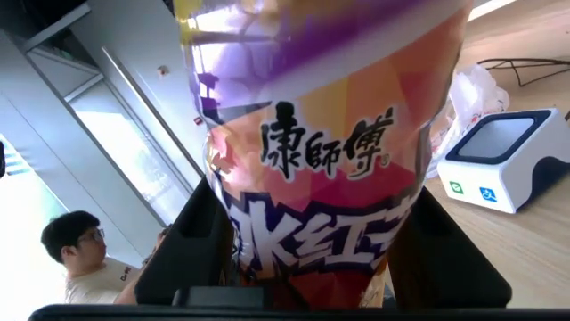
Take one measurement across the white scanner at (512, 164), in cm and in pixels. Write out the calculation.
Real size ≈ 12.2 cm
Opposite edges: (478, 121), (537, 196)
Size in the image = √((537 - 478)² + (196 - 121)²) = 95 px
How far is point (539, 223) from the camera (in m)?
0.297
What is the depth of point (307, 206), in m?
0.067
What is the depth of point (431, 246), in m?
0.077
